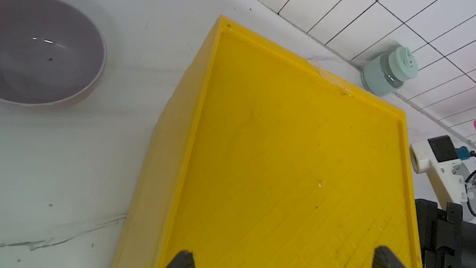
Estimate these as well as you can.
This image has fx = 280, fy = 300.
The forward offset of the pulled-out yellow plastic drawer located at (276, 186) from the gripper's fingertips along the gripper's pointing direction is 7.4 centimeters.
